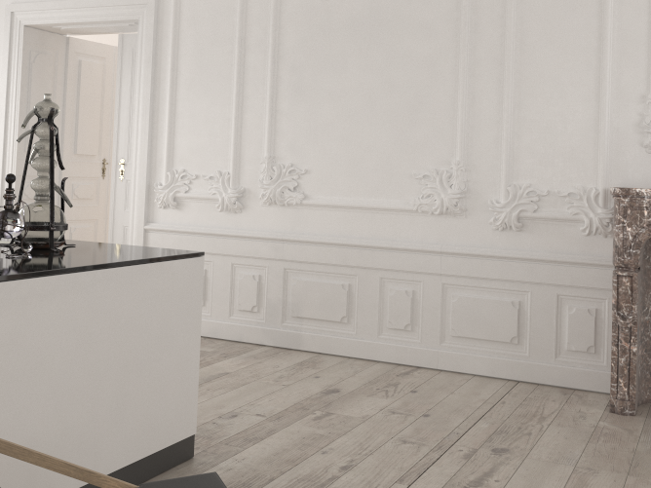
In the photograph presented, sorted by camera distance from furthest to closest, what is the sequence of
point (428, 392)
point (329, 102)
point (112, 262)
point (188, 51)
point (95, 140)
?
point (95, 140) > point (188, 51) > point (329, 102) > point (428, 392) > point (112, 262)

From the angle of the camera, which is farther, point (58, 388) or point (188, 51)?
point (188, 51)

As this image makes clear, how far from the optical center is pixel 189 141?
21.3ft

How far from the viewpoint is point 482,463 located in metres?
3.97

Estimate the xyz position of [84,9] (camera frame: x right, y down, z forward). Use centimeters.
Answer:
(-197, -191, 683)

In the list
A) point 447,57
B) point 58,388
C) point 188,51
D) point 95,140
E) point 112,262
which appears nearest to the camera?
point 58,388

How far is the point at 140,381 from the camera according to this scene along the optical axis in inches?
135

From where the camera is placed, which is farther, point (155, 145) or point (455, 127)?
point (155, 145)

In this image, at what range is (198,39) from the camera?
642cm

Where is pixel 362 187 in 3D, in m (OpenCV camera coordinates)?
(0.25, -0.39, 5.94)

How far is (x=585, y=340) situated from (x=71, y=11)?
4.68 m

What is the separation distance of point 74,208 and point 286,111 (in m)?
2.79

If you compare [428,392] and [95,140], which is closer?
[428,392]

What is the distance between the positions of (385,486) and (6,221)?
6.01 ft

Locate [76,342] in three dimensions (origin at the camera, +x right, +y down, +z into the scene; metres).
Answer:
(-0.87, 0.34, 3.07)

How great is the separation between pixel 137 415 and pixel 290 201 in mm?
2902

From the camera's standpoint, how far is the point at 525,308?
18.1 feet

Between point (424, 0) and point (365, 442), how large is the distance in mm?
3000

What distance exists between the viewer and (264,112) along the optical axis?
6.22m

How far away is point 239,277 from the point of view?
250 inches

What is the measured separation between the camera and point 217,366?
5.58m

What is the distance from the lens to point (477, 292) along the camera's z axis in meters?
5.65

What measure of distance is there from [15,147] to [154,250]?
13.3 feet
